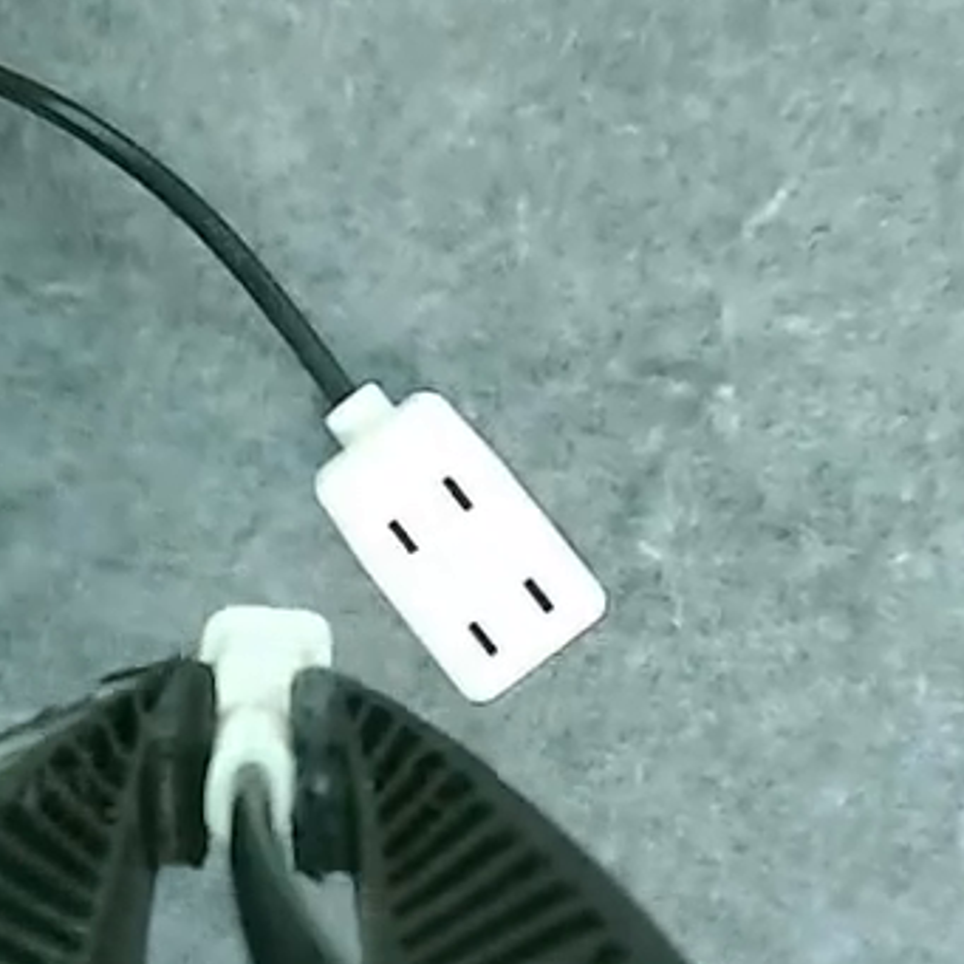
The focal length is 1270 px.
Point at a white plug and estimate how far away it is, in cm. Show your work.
Pixel: (433, 513)
Endpoints: (346, 402), (546, 658)
Apparent span = sqrt((546 - 346)^2 + (658 - 402)^2) = 325 px
True span: about 5.6 cm
Distance = focal length * true span / apparent span = 1270 * 5.6 / 325 = 21.9 cm
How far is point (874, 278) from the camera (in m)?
0.219
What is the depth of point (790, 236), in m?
0.222
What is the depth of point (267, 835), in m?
0.111
